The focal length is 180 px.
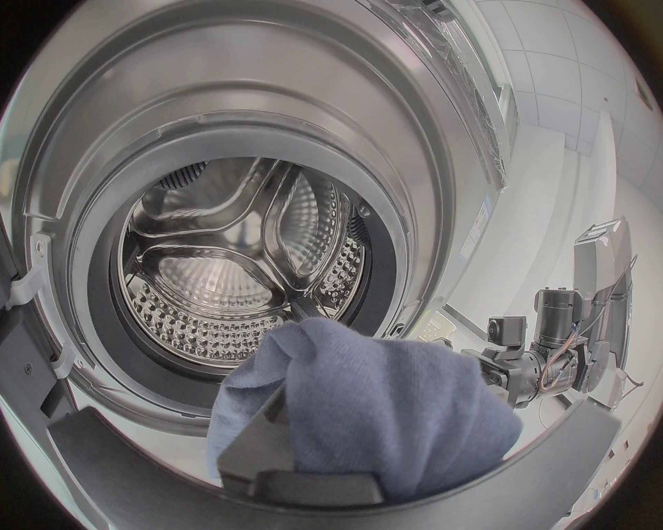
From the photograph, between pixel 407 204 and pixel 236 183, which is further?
pixel 236 183

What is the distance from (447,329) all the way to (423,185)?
82.8 cm

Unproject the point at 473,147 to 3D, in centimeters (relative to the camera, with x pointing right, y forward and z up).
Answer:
(14.8, 13.4, 12.1)

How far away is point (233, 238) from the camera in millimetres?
349

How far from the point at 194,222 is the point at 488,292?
2533mm

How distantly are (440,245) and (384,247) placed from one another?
8.1 cm

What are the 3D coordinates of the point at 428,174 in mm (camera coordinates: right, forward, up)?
(84, 133, 78)

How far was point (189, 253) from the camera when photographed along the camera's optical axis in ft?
1.048

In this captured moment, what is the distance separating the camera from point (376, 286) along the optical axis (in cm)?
21.8

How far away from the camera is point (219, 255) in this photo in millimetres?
351

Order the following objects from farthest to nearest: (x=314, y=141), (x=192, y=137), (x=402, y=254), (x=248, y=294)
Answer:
(x=248, y=294) > (x=402, y=254) > (x=314, y=141) > (x=192, y=137)

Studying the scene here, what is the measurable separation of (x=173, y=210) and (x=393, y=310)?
1.376ft

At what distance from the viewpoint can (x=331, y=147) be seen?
0.086 metres

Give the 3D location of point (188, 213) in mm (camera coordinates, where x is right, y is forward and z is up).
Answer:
(-276, 285, 100)

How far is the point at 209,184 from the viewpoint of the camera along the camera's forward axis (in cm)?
28.1

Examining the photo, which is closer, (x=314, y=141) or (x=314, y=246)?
(x=314, y=141)

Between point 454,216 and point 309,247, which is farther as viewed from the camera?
point 309,247

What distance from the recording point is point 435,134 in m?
0.111

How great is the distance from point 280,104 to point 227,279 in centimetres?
40.0

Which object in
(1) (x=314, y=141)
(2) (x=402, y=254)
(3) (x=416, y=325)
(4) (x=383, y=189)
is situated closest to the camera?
(1) (x=314, y=141)

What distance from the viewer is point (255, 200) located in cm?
32.9

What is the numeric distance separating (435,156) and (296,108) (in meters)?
0.120

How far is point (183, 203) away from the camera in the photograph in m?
0.274
